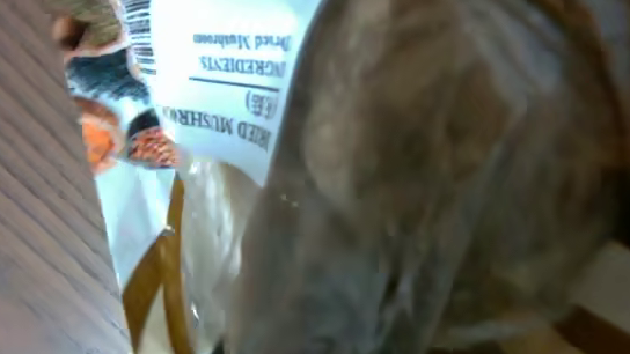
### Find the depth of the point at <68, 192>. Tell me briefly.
About 4.0 inches from the camera.

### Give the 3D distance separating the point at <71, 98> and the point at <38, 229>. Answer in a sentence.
The distance is about 1.6 inches.

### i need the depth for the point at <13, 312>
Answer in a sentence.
It's roughly 4.5 inches from the lens.

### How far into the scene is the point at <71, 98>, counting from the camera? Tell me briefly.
Somewhere near 3.7 inches.

